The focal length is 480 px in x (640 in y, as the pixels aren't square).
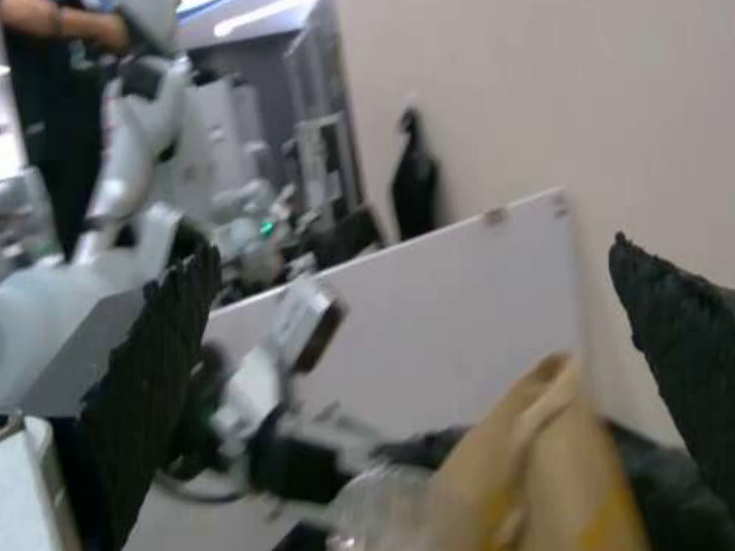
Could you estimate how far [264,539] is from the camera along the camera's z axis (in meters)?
0.74

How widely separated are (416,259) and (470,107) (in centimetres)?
49.7

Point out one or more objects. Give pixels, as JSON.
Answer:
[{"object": "paper bag", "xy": [536, 486]}]

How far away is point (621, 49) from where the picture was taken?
73.4cm

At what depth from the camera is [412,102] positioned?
4.760ft

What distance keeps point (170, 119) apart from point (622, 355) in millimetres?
984

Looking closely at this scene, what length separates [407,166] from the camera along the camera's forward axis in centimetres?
148.1

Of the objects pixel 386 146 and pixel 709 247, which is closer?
pixel 709 247

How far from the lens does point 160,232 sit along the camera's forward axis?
0.31 metres

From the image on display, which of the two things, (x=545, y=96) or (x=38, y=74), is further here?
(x=38, y=74)

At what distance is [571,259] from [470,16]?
1.586ft

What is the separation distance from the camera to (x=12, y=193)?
2224 millimetres

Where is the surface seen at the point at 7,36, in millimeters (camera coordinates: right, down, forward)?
(-1196, -597, 1598)

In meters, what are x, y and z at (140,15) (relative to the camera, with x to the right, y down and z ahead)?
(-0.550, -0.477, 1.161)

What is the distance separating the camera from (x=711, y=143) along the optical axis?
0.64m

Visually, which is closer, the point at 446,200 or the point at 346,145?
the point at 446,200

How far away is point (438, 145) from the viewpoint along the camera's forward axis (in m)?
1.36

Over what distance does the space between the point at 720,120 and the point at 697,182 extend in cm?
7.5
